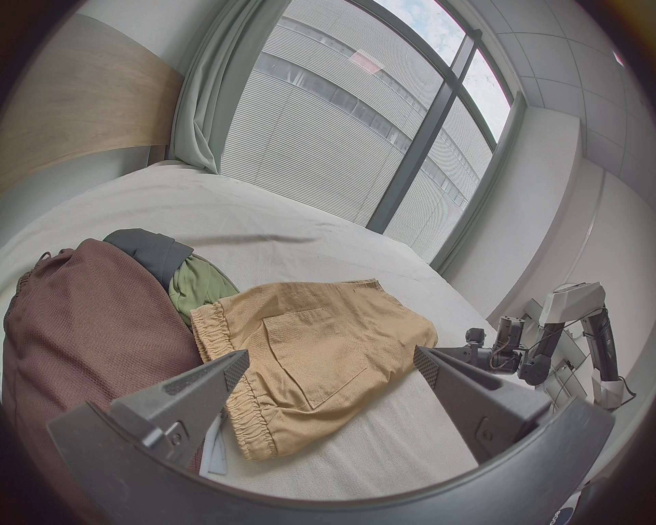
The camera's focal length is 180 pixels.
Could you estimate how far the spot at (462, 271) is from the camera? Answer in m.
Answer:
1.703 m
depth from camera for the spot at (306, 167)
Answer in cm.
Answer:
107.8 cm
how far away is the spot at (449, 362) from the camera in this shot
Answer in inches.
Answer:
2.5 in
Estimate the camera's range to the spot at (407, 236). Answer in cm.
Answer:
161.6 cm
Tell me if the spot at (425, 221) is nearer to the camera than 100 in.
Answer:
Yes
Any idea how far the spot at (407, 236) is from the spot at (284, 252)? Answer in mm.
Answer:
1477 mm
